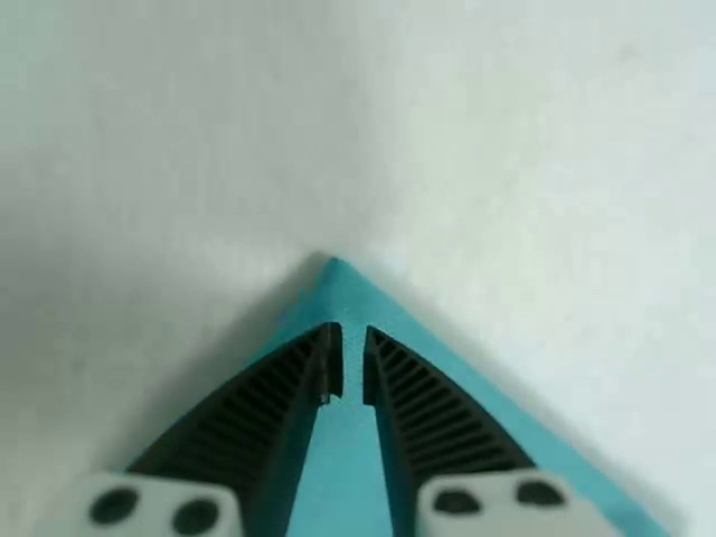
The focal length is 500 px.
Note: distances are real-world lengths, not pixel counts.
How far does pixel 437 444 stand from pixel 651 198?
4.10 inches

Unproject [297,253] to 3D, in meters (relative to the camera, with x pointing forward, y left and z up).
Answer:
(0.145, 0.021, 0.004)

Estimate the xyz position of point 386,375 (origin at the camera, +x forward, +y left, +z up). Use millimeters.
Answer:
(110, -4, -23)

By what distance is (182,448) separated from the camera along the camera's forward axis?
0.283ft

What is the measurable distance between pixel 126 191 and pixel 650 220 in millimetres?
149

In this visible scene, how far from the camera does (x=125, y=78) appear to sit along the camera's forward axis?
0.129 meters

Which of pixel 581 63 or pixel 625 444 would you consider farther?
pixel 625 444

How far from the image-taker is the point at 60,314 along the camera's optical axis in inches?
5.71

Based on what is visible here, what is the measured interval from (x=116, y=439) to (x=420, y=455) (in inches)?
4.44

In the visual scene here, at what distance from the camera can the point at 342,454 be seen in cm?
16.0

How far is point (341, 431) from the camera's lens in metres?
0.158

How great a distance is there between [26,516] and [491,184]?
0.587ft

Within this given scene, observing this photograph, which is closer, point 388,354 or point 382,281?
point 388,354

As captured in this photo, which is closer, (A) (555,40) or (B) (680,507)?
(A) (555,40)

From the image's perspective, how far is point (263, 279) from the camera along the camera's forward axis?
0.146 m

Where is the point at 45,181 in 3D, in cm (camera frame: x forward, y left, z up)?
(13.5, 8.6, 2.3)

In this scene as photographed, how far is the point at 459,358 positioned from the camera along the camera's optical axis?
15.6 centimetres

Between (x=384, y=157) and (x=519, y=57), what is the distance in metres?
0.044

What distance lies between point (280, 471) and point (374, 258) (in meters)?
0.071

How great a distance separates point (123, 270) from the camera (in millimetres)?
143

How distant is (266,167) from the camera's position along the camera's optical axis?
138 mm
